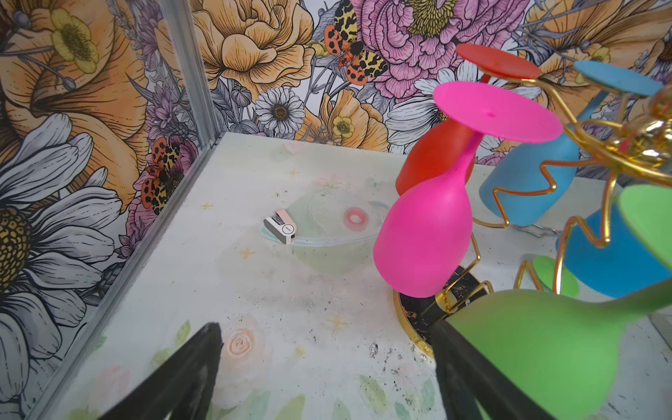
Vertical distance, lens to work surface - 37 cm
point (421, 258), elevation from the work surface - 19 cm
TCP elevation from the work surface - 26 cm
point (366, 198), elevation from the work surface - 0 cm
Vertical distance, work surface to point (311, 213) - 0 cm
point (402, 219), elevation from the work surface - 21 cm
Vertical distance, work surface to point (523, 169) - 21 cm
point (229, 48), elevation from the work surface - 18 cm
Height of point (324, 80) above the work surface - 15 cm
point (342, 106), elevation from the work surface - 9 cm
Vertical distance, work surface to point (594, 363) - 24 cm
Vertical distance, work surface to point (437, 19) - 28 cm
